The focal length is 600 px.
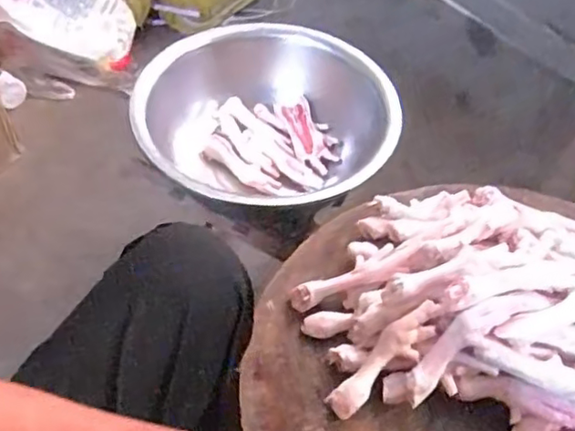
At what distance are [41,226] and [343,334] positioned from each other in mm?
633

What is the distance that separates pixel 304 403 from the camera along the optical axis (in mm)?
522

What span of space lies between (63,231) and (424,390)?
687 millimetres

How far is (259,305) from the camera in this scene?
0.563 m

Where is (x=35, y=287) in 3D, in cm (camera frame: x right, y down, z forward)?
(-41.1, 11.7, 94.6)

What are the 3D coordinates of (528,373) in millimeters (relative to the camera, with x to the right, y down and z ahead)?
(193, 127, 487)

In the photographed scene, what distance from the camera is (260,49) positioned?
2.666 ft

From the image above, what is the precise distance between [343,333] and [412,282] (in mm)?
81

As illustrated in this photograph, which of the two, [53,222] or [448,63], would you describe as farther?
[448,63]

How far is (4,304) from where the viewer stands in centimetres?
93.4

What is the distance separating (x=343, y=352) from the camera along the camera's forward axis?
1.740 feet

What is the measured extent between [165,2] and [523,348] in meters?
1.063

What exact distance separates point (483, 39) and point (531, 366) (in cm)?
103.8

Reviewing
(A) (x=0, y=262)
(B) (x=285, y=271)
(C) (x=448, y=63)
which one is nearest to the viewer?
(B) (x=285, y=271)

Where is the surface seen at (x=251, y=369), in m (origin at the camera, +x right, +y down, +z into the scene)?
(-0.032, 0.140, 0.535)

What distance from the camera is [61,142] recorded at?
1.087 meters

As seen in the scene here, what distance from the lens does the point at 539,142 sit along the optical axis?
1.239 metres

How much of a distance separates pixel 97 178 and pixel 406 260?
0.610 metres

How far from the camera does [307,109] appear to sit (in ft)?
2.809

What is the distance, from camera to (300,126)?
832 millimetres

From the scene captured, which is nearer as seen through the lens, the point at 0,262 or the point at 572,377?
the point at 572,377

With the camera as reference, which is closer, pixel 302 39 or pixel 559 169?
pixel 302 39

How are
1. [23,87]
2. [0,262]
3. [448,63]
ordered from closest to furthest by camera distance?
[0,262]
[23,87]
[448,63]
